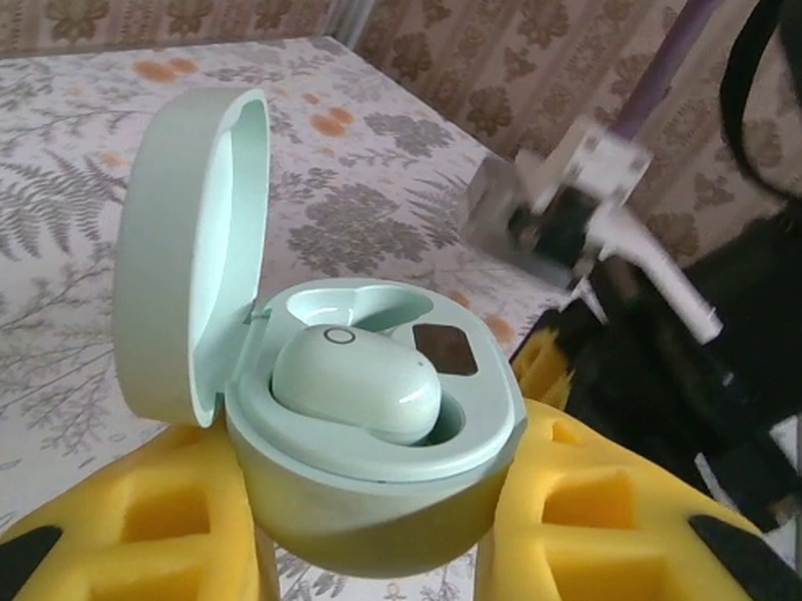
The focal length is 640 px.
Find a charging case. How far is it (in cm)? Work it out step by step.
Pixel: (361, 504)
Endpoints: (131, 183), (476, 540)
Apparent span = √((476 − 131)² + (540 − 183)²) = 496 px
Actual span ≈ 5.6 cm
Distance = focal length × actual span / apparent span = 640 × 5.6 / 496 = 7.2 cm
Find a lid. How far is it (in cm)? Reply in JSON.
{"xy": [189, 246], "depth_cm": 6.1}
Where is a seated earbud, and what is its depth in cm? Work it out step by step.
Pixel: (339, 373)
Endpoints: (280, 355), (438, 405)
Apparent span = √((438 − 280)² + (405 − 355)²) = 166 px
Actual span ≈ 2.0 cm
Distance = focal length × actual span / apparent span = 640 × 2.0 / 166 = 7.7 cm
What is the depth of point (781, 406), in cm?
19.0
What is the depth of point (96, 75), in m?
0.571
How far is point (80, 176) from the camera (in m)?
0.456
